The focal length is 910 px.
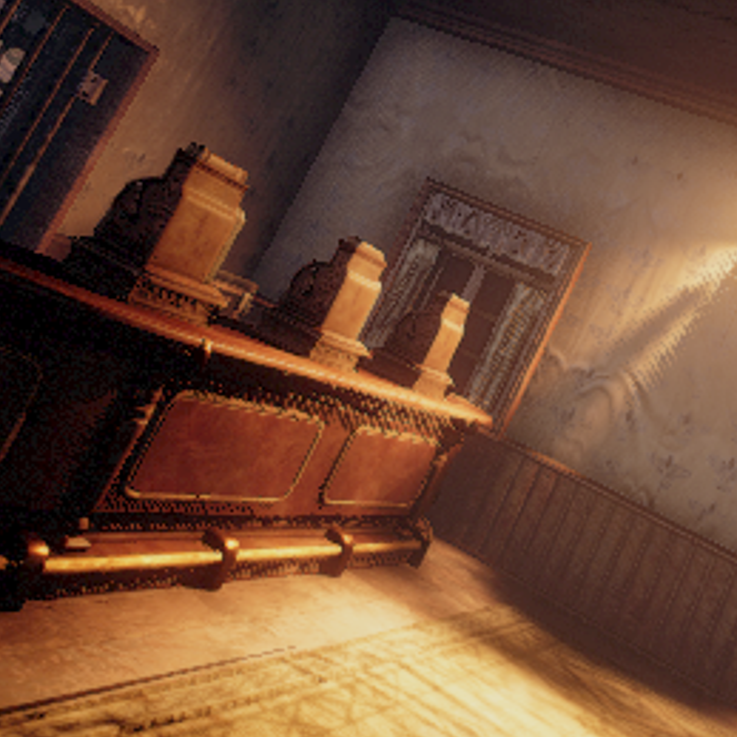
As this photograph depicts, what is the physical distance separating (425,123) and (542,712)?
5.02 m

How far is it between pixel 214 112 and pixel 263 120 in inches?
20.7

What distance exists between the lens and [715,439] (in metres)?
6.21

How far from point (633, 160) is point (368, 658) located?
4.39m

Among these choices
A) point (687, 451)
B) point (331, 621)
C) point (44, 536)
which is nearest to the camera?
point (44, 536)

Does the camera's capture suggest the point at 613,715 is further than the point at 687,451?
No

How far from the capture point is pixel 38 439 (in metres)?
3.28

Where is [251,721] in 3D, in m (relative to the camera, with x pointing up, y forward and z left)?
(-1.06, 3.17, 0.31)

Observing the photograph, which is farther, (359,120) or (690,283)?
(359,120)

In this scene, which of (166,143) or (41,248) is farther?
(166,143)

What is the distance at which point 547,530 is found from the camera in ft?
21.9

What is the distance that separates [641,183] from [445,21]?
242 cm

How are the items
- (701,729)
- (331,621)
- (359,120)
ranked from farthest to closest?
(359,120) → (701,729) → (331,621)

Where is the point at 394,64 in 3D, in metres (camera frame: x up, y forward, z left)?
(2.74, 7.99, -0.24)

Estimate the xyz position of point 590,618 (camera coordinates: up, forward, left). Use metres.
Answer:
(-1.69, 6.43, -1.57)

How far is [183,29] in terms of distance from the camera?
6.49 meters

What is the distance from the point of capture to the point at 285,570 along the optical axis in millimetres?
4744

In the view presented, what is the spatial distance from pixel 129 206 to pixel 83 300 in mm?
612

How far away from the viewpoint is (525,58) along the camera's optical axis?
7.37 meters

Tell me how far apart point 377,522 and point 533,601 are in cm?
152

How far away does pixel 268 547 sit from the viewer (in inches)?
178

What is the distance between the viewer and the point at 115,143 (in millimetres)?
6544

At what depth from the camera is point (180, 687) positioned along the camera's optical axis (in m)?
3.25
